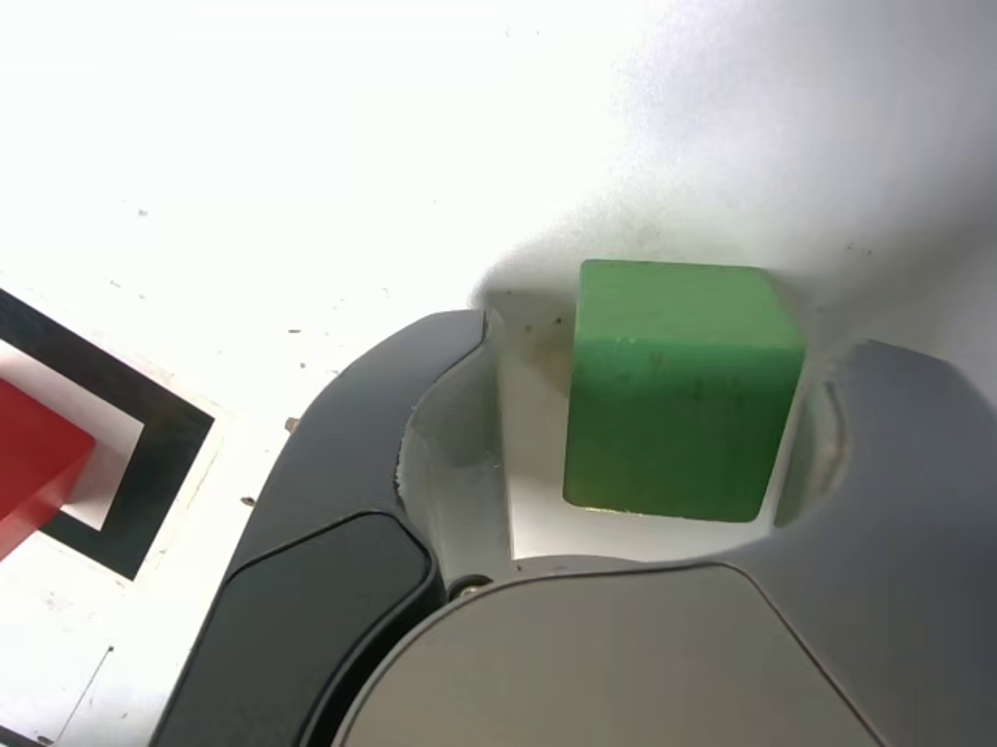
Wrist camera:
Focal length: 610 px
Prompt: Width across the green cube located at column 678, row 391, please.
a. 12.6 cm
b. 6.9 cm
c. 22.9 cm
d. 3.8 cm
Response: d

Prompt: What's the camera depth reading for the green cube located at column 678, row 391?
a. 10.5 cm
b. 21.7 cm
Response: a

Prompt: How far does the red cube located at column 31, row 458 lie from the point of view of this shot?
a. 17.9 cm
b. 11.6 cm
c. 27.8 cm
Response: a

